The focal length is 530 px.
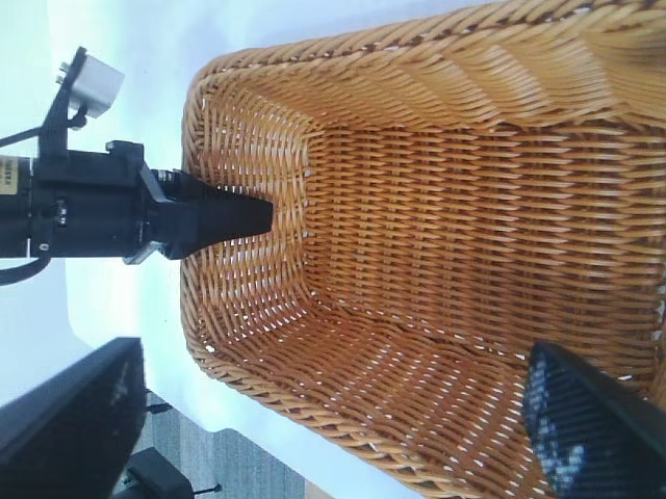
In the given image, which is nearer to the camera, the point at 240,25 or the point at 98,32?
the point at 240,25

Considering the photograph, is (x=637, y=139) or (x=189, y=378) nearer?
(x=637, y=139)

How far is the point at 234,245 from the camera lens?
0.343 metres

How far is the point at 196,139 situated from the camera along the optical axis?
1.053 ft

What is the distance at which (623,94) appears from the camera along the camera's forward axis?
0.203m

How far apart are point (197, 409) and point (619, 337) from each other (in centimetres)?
38.0

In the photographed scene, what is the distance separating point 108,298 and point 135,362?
1.779 feet

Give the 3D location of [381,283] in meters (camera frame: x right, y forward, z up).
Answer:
(0.028, 0.327, -0.028)

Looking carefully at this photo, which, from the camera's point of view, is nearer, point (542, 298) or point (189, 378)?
point (542, 298)

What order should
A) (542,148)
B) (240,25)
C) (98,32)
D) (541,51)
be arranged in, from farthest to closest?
(98,32), (240,25), (542,148), (541,51)

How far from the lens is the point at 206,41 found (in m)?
0.441

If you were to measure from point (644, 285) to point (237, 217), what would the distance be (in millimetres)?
220

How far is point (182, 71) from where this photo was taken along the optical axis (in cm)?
46.6

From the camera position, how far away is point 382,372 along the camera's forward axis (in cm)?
28.1

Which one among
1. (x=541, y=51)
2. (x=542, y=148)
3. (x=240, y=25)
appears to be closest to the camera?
(x=541, y=51)

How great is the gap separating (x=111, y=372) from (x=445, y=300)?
218 millimetres

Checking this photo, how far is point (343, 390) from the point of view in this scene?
26.4 centimetres

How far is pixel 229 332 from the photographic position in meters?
0.336

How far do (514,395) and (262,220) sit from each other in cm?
18.4

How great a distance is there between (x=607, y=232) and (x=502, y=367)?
0.277ft

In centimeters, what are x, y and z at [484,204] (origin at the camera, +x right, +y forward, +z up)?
(7.7, 27.7, 1.8)

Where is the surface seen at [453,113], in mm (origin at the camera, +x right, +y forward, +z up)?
(58, 265, 62)

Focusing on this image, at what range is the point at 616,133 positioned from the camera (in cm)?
23.2
